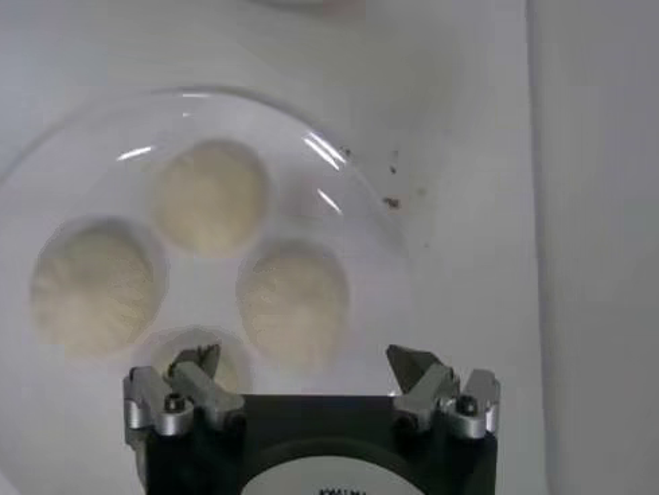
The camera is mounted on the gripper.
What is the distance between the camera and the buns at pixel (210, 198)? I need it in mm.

333 millimeters

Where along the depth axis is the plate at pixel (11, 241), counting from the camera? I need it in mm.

289 millimeters

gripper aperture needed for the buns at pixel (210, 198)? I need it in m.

0.085 meters

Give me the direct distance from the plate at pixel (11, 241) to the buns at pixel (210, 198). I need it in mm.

136 millimeters

